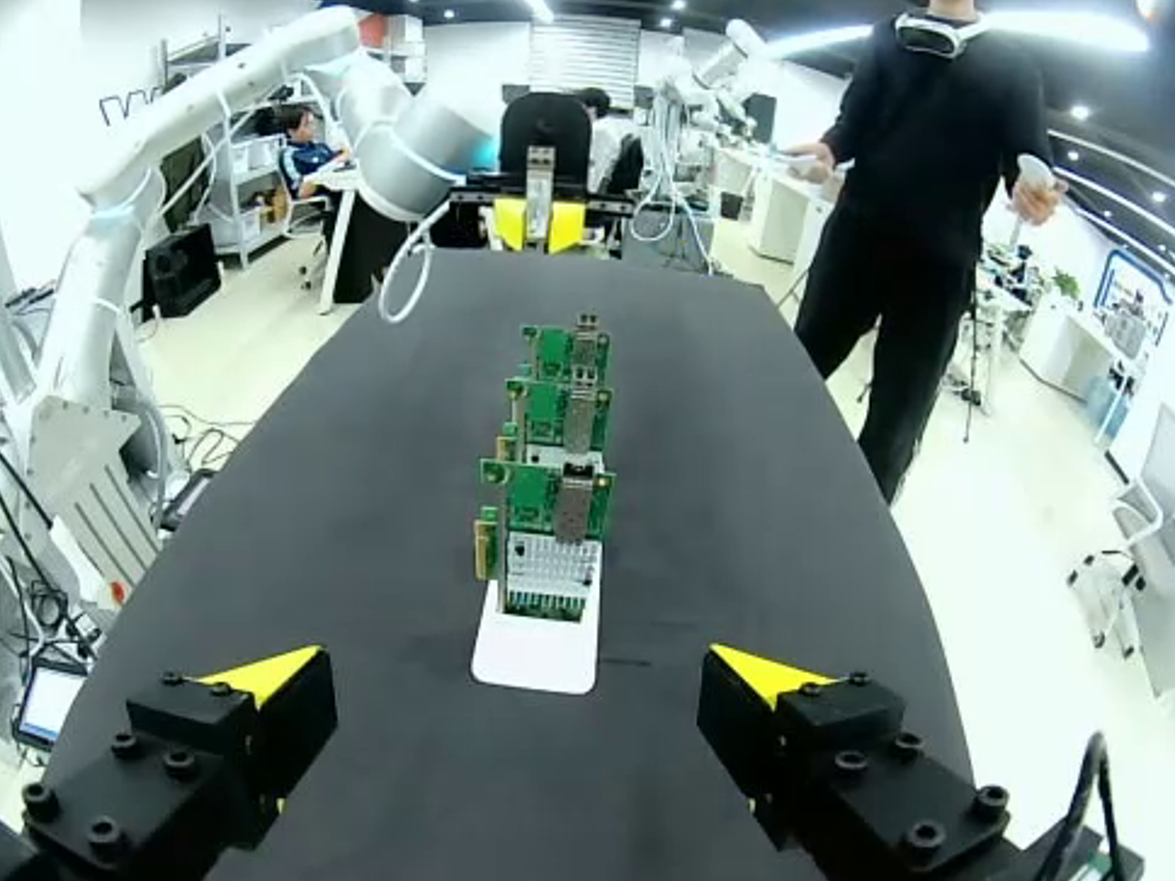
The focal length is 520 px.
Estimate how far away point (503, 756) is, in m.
0.274
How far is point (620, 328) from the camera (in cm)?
68.4
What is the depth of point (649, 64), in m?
4.523
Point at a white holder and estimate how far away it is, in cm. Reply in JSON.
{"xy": [523, 651], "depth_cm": 32.5}
